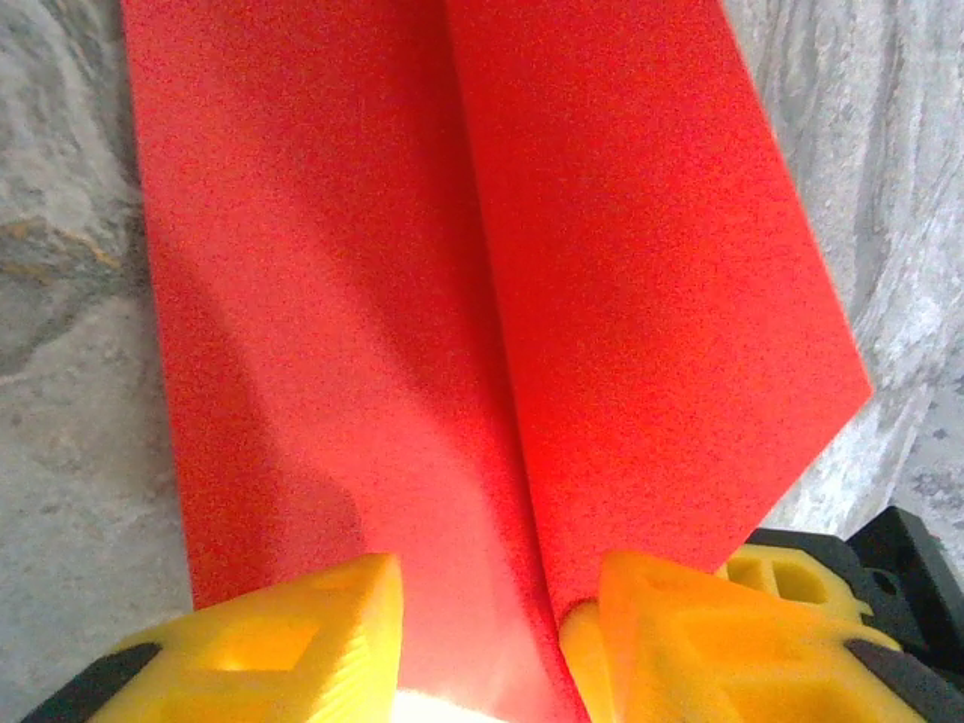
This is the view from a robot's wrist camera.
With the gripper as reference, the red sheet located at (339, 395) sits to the left.
